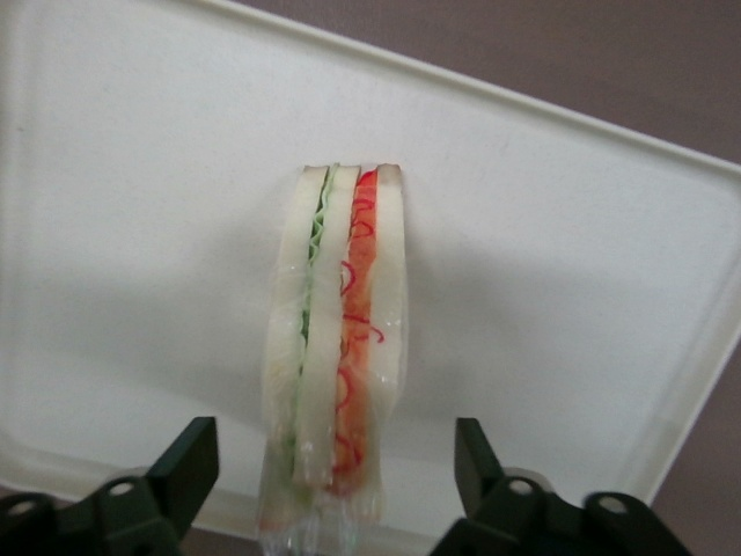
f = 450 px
Question: What's the approach-axis offset to the tray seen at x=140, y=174 from the fingertips? Tell me briefly.
Answer: Around 0.066 m to go.

Question: The tray sideways from the fingers: how far? Tell me briefly.
Answer: About 0.098 m to the left.

Question: fingers to the sandwich how far
Tell me briefly.
Answer: The sandwich is 0.035 m away.

Question: in gripper-cam coordinates, is the tray an up move or a down move? Tell me briefly.
Answer: Head up to aim at the tray.

